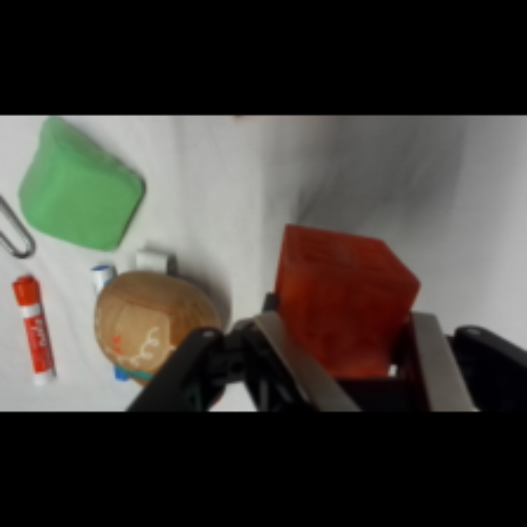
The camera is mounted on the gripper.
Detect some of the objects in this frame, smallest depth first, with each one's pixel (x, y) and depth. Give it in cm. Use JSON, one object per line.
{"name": "brown round pouch", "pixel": [142, 318], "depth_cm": 20.1}
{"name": "green bean bag", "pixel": [74, 191], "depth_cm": 21.7}
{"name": "blue marker", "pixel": [104, 276], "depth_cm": 26.4}
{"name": "metal carabiner", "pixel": [5, 210], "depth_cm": 27.0}
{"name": "red marker", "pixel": [27, 292], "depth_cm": 28.1}

